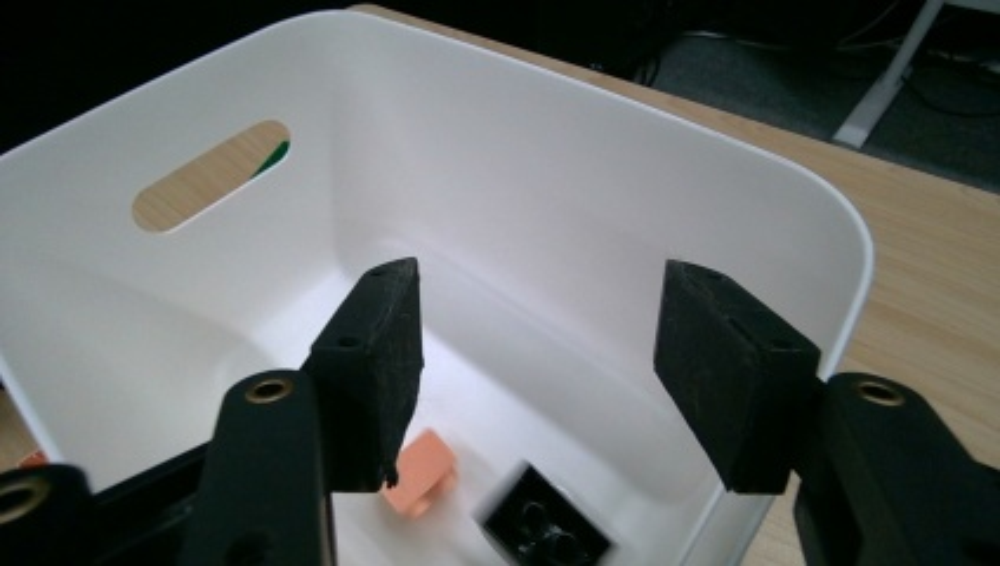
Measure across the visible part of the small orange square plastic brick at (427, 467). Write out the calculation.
True size ≈ 3.2 cm
Edge pixels: (390, 500), (449, 450)
Apparent size = √((449 − 390)² + (500 − 450)²) = 77 px
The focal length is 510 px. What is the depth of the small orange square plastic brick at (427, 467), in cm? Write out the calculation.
Depth = focal length × true size ÷ apparent size = 510 × 3.2 ÷ 77 = 21.2 cm
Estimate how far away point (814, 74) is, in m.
1.56
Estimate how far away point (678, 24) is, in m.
1.67
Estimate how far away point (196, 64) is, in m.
0.22
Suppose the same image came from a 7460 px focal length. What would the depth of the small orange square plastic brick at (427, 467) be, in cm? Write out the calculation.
Depth = focal length × true size ÷ apparent size = 7460 × 3.2 ÷ 77 = 310.0 cm
